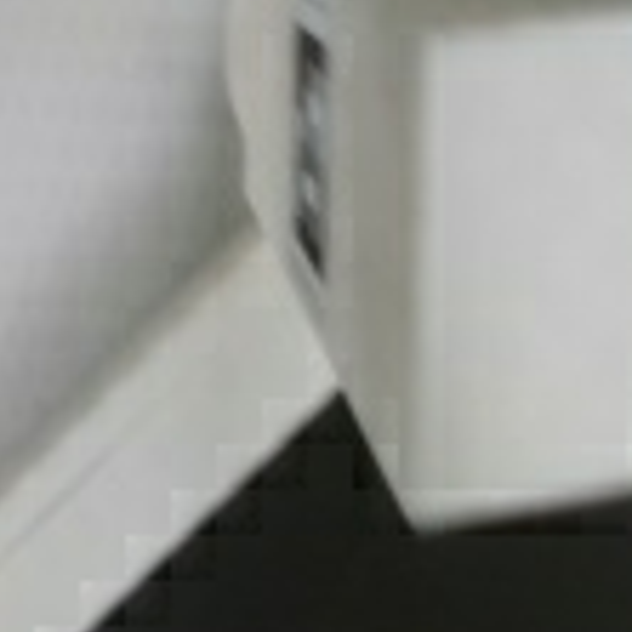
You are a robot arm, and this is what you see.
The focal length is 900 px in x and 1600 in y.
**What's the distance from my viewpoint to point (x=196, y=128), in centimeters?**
It's roughly 23.2 cm from the lens.

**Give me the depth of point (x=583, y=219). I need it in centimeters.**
About 9.5 cm from the camera.

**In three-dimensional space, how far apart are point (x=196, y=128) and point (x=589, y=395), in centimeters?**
Close to 15.0 cm.

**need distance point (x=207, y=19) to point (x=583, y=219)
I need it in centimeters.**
I get 14.9 cm.

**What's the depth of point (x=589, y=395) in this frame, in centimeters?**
I'd estimate 9.8 cm.

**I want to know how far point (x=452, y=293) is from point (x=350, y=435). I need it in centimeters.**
It comes to 15.8 cm.

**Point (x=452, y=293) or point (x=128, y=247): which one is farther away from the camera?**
Point (x=128, y=247) is further away.

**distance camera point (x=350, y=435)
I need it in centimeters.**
25.1 cm, roughly.

